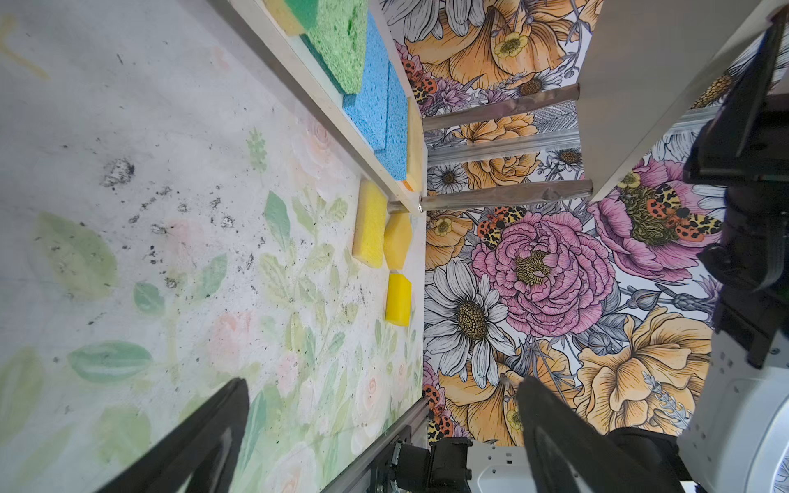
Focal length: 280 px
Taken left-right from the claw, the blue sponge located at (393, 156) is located 0.014m to the right.
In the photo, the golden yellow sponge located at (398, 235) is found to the right of the gripper.
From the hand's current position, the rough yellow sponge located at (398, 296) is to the right.
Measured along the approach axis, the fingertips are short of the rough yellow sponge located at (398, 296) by 0.364m.
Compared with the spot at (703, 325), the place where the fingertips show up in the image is lower.
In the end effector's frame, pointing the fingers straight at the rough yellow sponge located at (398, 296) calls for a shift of 0.032m to the right and 0.244m down.
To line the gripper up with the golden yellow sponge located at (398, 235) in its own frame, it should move 0.032m to the right and 0.147m down.
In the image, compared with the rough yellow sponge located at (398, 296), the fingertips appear lower.
